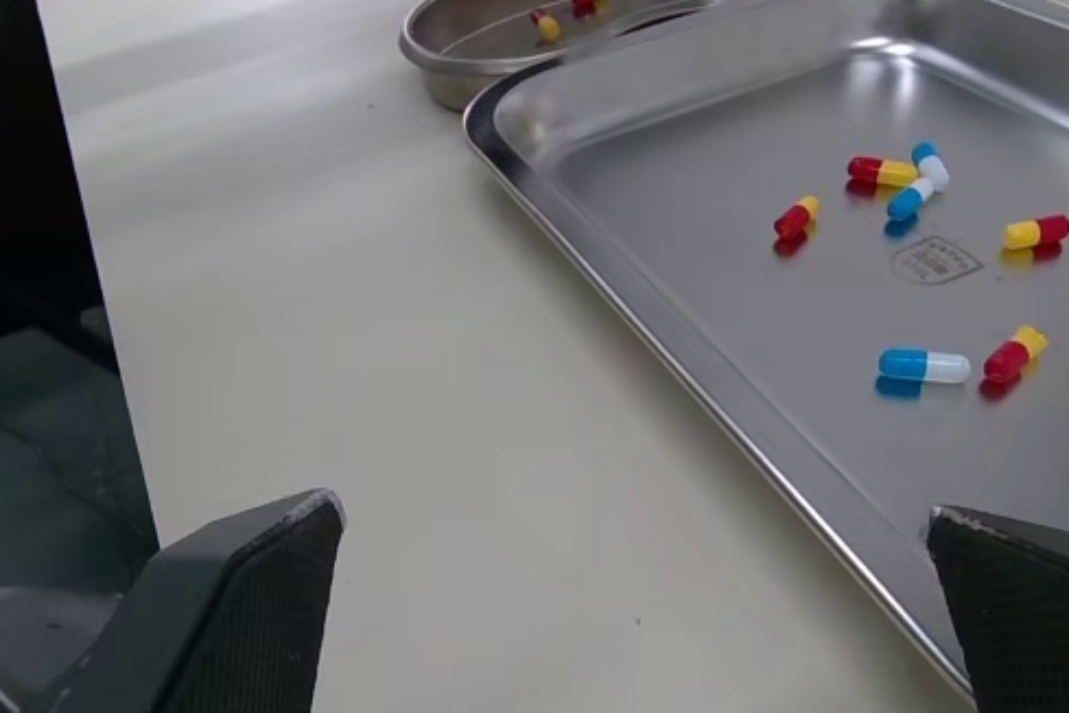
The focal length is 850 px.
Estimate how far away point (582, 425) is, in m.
0.225
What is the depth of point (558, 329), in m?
0.255
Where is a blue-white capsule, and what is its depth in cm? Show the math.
Position in the image: (903, 364)
Edge pixels: (879, 361), (969, 369)
Apparent size = sqrt((969 - 879)**2 + (369 - 361)**2) = 90 px
Real size ~ 2.2 cm
Depth = focal length * real size / apparent size = 850 * 2.2 / 90 = 20.8 cm
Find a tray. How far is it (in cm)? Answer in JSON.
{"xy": [654, 152], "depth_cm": 31.3}
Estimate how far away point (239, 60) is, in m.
0.440
